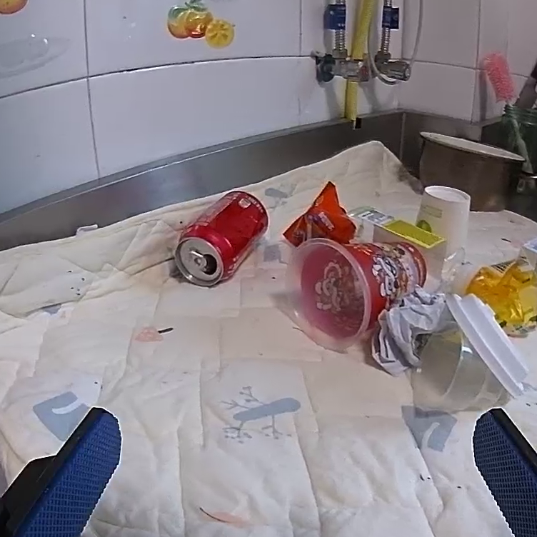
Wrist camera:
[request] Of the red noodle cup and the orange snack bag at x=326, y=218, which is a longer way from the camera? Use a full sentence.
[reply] Of the two, the red noodle cup and the orange snack bag at x=326, y=218, the farther is the orange snack bag.
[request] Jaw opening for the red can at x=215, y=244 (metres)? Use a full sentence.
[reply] The breadth of the red can at x=215, y=244 is about 0.063m.
